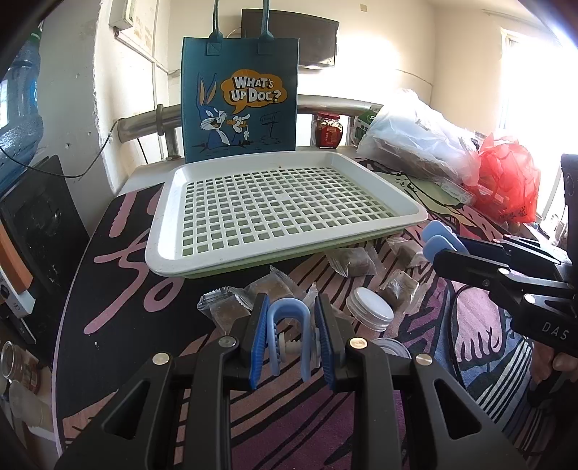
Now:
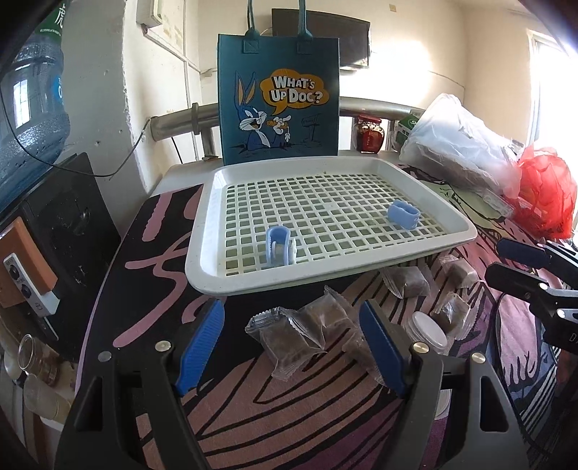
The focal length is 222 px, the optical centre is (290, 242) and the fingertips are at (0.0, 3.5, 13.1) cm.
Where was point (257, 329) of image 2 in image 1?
[207, 306]
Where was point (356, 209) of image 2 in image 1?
[306, 199]
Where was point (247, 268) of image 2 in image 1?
[201, 254]
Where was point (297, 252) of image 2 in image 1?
[247, 239]
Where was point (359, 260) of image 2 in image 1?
[303, 240]
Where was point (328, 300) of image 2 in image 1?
[273, 278]
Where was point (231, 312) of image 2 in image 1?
[187, 295]
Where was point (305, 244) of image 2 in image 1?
[254, 231]
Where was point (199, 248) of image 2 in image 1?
[158, 237]
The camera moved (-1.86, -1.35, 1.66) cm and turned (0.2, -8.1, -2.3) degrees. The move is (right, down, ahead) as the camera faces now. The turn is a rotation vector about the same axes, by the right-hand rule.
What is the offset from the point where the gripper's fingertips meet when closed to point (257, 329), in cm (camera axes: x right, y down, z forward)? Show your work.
Same point in image 1: (207, 306)
Lens distortion: small
With the camera's turn undone = (207, 306) rotated by (-0.2, 8.1, 2.3) degrees = (239, 302)
Parallax in y = 302 − 329 = -27 px
Pixels from centre = 302 − 242 = 60 px
Depth = (focal length × move down − pixels from centre × move ahead) ÷ parallax = (222 × (-1.35) − 60 × 1.66) ÷ (-27) = (-299.7 − 99.6) ÷ (-27) = -399.3 ÷ (-27) = 14.8 cm
Right of the camera ≈ -2.3 cm
Down from the camera ≈ 6.2 cm
From the fingertips = (right, down, depth) − fingertips = (-2.3, 6.2, 14.8) − (0.0, 3.5, 13.1) = (-2.3, 2.7, 1.7) cm
Would the fingertips close on that exact spot? no
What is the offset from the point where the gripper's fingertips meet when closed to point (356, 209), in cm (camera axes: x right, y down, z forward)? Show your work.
Same point in image 1: (306, 199)
Lens distortion: too large to triangulate
Depth ≈ 27.3 cm
Right of the camera ≈ 8.4 cm
Down from the camera ≈ -4.2 cm
From the fingertips = (right, down, depth) − fingertips = (8.4, -4.2, 27.3) − (0.0, 3.5, 13.1) = (8.4, -7.7, 14.2) cm
Would the fingertips close on that exact spot? no
